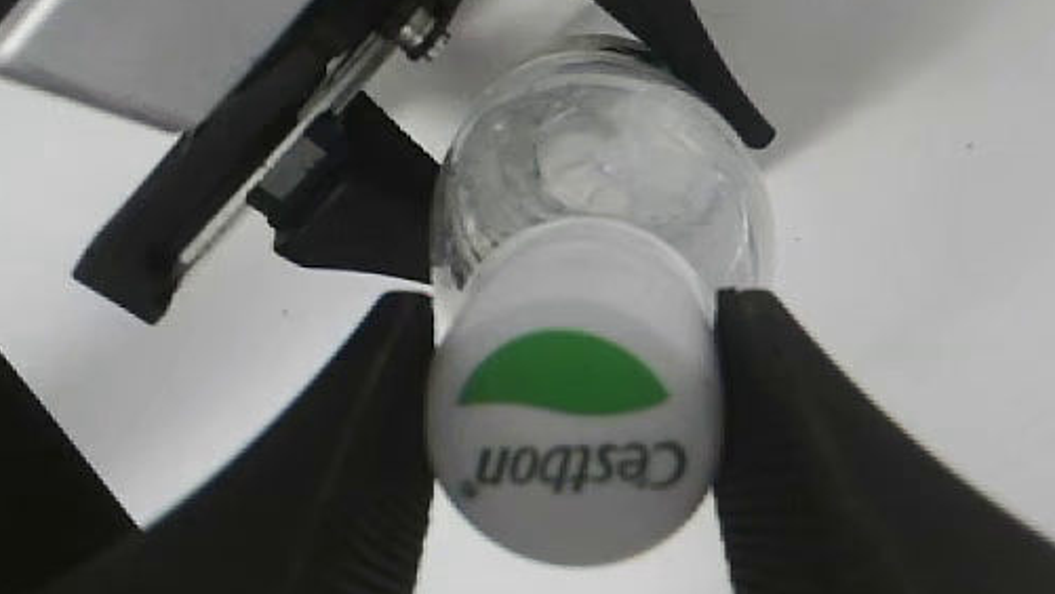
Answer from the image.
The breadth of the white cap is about 30 mm.
